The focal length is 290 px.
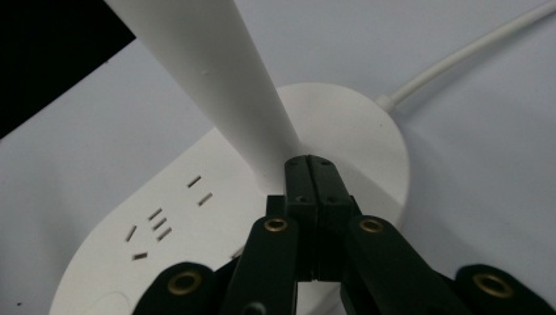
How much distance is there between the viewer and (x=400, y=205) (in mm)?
105

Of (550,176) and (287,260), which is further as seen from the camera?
(550,176)

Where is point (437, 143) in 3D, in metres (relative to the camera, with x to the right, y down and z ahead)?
(0.080, -0.007, 0.142)

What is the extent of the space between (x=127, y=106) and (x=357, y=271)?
9.65 inches

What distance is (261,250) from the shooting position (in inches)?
2.34

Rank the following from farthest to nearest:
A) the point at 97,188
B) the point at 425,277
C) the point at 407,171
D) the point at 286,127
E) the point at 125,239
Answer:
the point at 97,188, the point at 125,239, the point at 407,171, the point at 286,127, the point at 425,277

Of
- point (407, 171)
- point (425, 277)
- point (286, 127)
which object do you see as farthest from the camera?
point (407, 171)

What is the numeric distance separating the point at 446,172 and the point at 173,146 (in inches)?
6.65

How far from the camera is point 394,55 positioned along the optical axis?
0.588 ft

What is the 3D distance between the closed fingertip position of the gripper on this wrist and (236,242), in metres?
0.038

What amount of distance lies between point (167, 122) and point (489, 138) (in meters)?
0.204

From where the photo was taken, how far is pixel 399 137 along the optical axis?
0.118 m

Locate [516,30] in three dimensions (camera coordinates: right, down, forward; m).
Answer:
(0.130, -0.069, 0.154)

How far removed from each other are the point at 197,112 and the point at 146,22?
16.3 cm

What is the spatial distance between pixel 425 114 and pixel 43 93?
37.3 cm

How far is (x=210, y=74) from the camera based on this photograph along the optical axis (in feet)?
0.218

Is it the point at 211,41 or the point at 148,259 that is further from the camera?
the point at 148,259

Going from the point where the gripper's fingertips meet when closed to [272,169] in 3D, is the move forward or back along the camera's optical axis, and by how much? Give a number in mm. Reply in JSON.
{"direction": "back", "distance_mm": 21}

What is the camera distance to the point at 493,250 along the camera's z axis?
0.372ft

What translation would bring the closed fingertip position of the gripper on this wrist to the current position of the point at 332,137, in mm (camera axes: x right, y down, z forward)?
(16, -16, 16)

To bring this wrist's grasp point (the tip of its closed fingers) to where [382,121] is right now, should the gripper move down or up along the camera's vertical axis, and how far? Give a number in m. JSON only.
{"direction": "up", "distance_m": 0.022}

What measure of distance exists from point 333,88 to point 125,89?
0.681 feet

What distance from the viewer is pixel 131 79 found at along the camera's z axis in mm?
266

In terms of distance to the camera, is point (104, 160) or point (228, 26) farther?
point (104, 160)

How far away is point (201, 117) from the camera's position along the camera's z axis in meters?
0.208

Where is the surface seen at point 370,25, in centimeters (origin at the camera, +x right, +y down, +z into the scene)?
(6.5, -9.2, 19.9)

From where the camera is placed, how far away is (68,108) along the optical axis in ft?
0.910
